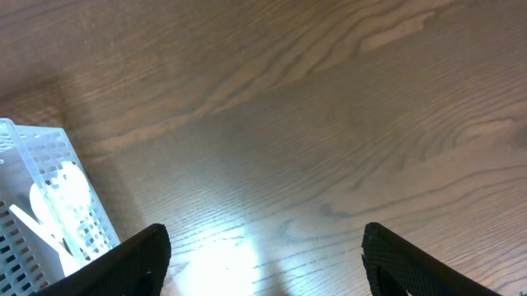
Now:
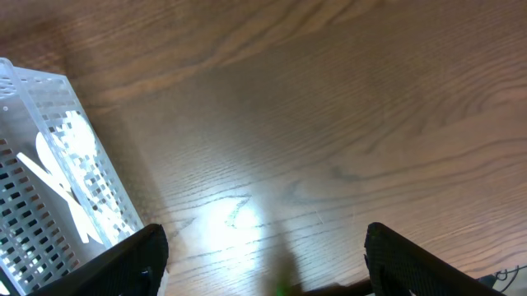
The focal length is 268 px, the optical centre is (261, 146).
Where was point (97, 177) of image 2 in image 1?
[90, 226]
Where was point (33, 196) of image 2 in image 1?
[23, 249]
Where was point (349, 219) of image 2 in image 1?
[342, 256]
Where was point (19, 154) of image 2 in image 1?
[11, 206]
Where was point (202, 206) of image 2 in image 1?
[195, 250]
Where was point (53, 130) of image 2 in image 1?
[49, 183]
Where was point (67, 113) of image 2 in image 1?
[63, 164]
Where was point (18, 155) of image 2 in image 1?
[10, 207]
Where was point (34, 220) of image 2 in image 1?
[23, 274]
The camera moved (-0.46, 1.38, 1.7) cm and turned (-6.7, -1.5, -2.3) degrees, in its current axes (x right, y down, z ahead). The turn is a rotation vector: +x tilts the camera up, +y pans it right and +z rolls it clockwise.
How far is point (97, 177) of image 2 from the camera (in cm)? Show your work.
Match in image 1: (90, 226)
Lens distortion: small
Corrected for the turn = (90, 226) rotated by (6.7, 1.5, 2.3) degrees = (102, 185)
Disparity in y = 185 - 177 = 8 px, too small to triangulate
Depth ≈ 31.9 cm
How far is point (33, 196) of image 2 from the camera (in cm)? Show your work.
Match in image 1: (23, 249)
Lens distortion: small
Corrected for the turn = (23, 249) rotated by (6.7, 1.5, 2.3) degrees = (40, 204)
Disparity in y = 204 - 196 = 8 px, too small to triangulate
Depth ≈ 34.9 cm
